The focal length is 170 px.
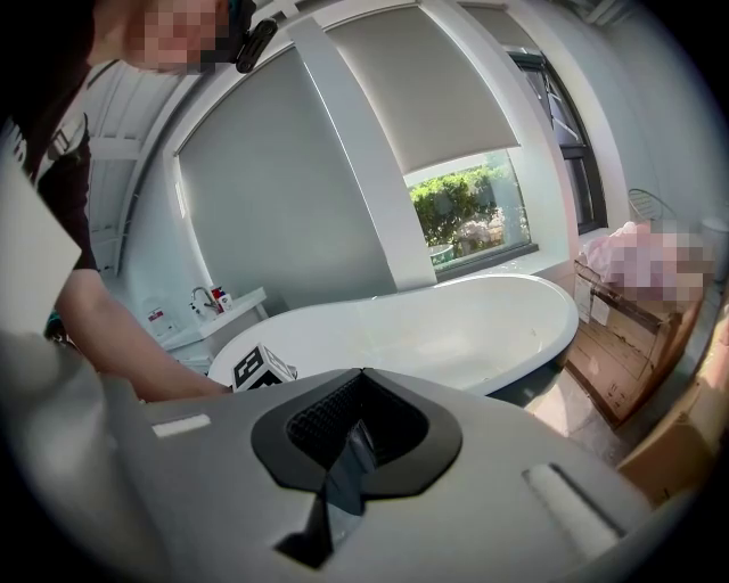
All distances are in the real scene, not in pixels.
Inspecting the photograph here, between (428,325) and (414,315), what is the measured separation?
0.088m

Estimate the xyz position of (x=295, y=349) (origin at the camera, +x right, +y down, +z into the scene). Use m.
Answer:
(-0.365, 0.333, 0.831)

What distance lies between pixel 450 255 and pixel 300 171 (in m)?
1.121

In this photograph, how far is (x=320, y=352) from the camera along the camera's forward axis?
0.872 m

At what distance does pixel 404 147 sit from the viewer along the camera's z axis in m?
0.764

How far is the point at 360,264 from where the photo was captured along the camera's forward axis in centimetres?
102.4

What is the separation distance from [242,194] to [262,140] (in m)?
0.405

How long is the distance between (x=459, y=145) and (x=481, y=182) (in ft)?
1.111

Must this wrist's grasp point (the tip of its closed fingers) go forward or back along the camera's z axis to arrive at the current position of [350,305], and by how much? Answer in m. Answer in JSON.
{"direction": "forward", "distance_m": 0.765}

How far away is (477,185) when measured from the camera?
3.018ft

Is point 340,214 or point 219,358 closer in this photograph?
point 219,358

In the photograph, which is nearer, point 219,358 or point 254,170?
point 219,358

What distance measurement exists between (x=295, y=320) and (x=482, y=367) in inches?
38.46

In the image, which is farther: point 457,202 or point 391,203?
point 457,202

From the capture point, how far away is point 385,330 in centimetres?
85.5

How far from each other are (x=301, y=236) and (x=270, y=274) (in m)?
0.389

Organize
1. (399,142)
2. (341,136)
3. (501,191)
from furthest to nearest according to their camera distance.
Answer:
(501,191)
(399,142)
(341,136)

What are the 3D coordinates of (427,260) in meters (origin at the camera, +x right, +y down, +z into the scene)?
(0.297, -0.121, 0.789)

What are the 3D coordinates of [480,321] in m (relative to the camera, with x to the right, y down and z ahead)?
(0.542, 0.172, 0.716)

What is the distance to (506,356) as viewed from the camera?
0.614 meters

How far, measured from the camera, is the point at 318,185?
0.915 m

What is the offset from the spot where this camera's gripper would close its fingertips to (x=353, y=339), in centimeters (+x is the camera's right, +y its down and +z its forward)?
(-5.6, 23.6, 78.0)

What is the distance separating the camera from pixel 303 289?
3.747ft

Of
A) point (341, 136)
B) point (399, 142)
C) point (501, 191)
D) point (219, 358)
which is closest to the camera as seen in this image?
point (219, 358)

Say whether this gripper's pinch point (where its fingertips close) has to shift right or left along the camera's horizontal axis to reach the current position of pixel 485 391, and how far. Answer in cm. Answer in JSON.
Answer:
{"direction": "right", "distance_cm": 22.8}

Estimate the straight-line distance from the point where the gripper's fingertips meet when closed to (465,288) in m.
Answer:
0.782

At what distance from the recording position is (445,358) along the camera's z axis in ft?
2.619
